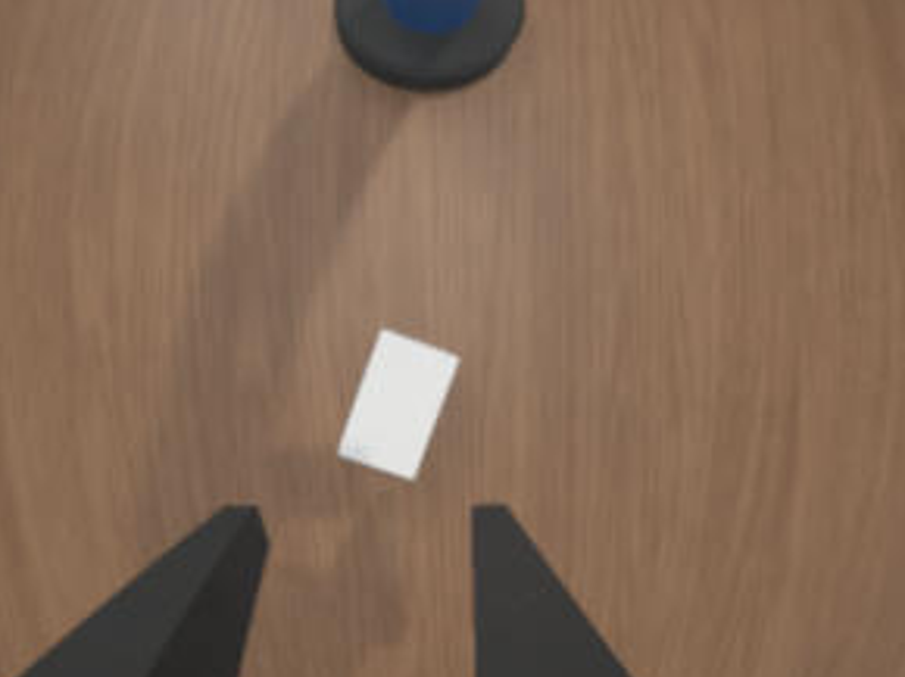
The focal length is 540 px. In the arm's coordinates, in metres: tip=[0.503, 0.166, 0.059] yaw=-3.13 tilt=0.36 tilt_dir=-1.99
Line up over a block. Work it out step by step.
Block: at (397, 404)
Going straight down, the gripper lands at: (371, 426)
Gap right in the picture ≈ 0.011 m
Gap up in the picture ≈ 0.008 m
Picture right, in the arm's axes = (cos(yaw), sin(yaw)) = (cos(-3.13), sin(-3.13)) = (-1.000, -0.012)
Picture up, in the arm's axes = (-sin(yaw), cos(yaw)) = (0.012, -1.000)
Move = gap right × picture right + gap up × picture up = 0.011 × (-1.000, -0.012) + 0.008 × (0.012, -1.000) = (-0.011, -0.008) m
Target = tip + move = (0.503, 0.166) + (-0.011, -0.008) = (0.492, 0.158) m
Distance to move = √((-0.011)² + (-0.008)²) = 0.014 m
Lined up already (within 0.02 m)? 0.014 < 0.02, so yes
